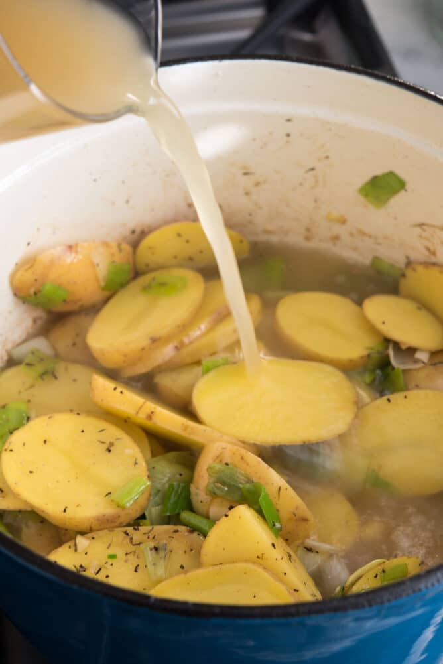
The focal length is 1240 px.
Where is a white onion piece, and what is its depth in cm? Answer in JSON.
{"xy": [30, 347], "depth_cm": 51.0}
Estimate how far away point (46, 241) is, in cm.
50.6
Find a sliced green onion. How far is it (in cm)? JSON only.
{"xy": [262, 505], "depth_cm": 43.4}
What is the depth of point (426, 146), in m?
0.49
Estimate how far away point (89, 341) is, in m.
0.50
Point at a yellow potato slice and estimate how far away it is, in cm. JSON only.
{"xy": [276, 402], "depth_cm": 47.7}
